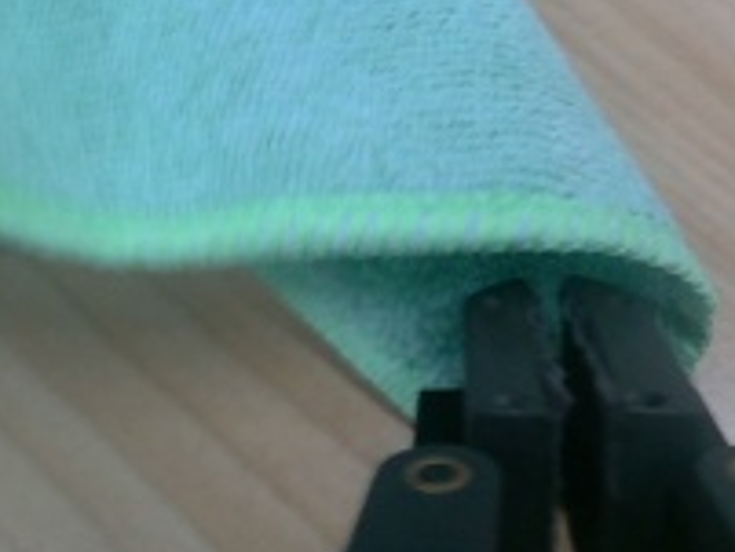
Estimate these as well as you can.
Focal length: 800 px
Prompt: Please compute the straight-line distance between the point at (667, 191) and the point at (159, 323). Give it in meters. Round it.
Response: about 0.08 m

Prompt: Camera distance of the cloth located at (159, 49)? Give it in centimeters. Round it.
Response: about 10 cm

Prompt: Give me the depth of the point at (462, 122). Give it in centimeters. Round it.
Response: about 9 cm

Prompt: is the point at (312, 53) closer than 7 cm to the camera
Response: no

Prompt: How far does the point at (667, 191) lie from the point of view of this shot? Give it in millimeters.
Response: about 120 mm

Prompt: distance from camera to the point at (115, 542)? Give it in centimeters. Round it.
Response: about 11 cm

